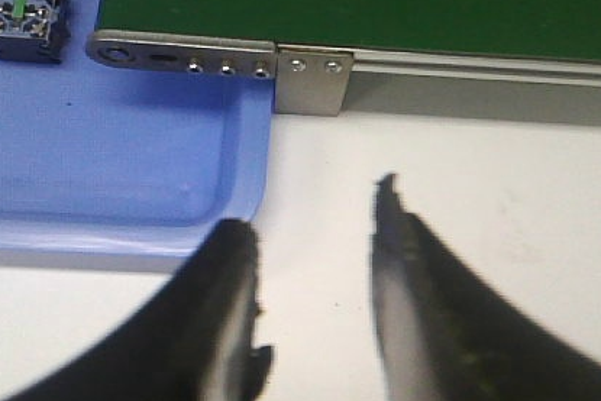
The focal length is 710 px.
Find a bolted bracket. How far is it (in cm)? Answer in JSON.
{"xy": [312, 77], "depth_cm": 31.7}
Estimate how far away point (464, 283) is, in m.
0.087
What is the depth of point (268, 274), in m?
0.329
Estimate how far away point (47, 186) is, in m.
0.337
